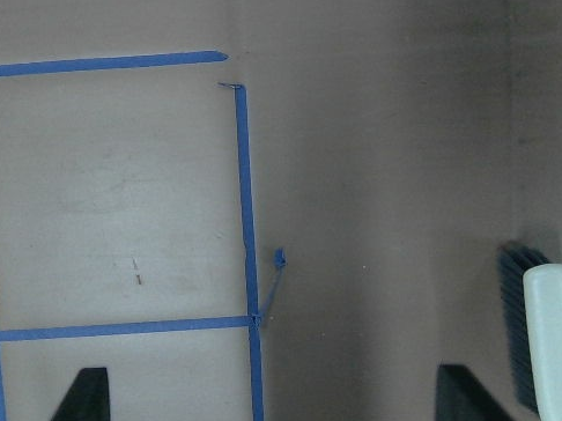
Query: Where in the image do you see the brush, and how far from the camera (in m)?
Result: (547, 339), 0.430 m
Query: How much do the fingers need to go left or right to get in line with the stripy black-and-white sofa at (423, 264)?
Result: I'd need a view that shows the stripy black-and-white sofa, and this one doesn't.
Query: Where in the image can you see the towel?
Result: I don't see the towel anywhere in the frame.
